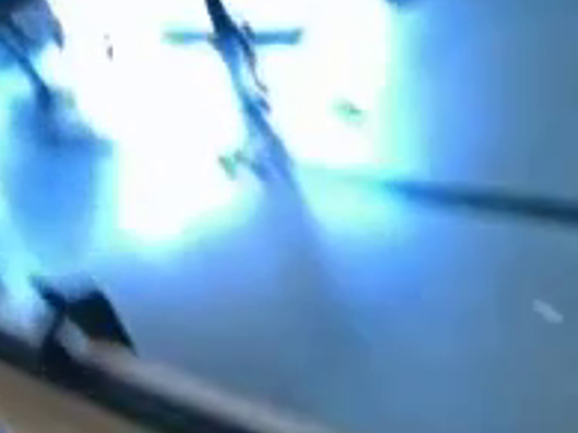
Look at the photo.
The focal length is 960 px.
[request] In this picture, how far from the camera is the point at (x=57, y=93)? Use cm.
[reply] 355 centimetres
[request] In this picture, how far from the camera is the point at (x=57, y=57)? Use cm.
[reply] 364 centimetres
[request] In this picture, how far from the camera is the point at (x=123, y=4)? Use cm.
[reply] 393 centimetres
